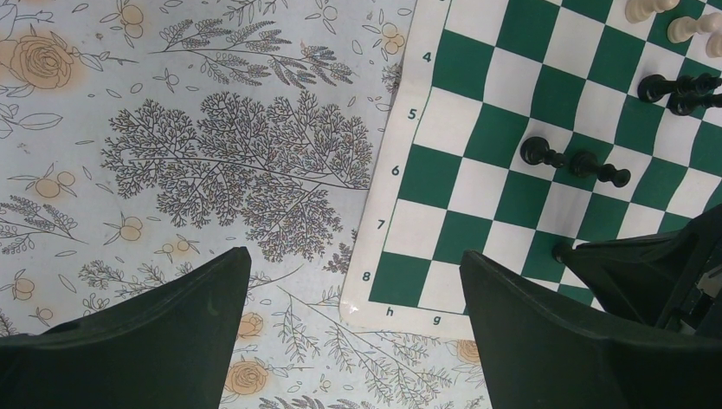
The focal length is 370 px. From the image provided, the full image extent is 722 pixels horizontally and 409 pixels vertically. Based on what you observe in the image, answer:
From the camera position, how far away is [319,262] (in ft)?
0.808

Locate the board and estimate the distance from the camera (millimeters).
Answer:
(512, 127), 252 millimeters

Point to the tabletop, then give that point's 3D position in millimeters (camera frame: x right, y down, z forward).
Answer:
[209,153], at (-89, -30, 220)

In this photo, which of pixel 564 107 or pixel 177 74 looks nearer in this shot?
pixel 177 74

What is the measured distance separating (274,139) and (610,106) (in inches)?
9.30

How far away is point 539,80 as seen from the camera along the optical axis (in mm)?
250

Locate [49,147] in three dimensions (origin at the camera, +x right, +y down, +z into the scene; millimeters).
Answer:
(-171, -31, 203)

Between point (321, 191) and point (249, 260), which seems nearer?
point (249, 260)

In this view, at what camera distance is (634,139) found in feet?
0.894

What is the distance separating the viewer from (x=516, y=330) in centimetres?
9.6

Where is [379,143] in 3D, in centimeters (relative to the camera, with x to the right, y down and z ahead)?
(1.2, -3.9, 23.8)

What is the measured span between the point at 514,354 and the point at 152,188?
0.682 feet

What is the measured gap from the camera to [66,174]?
0.678 ft

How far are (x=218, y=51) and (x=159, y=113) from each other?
0.048 m

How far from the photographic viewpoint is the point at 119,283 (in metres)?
0.224

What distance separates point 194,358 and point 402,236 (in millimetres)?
172

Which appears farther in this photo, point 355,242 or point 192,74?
point 355,242

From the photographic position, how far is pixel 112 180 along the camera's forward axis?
21.2 centimetres

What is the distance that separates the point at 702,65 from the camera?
273 millimetres
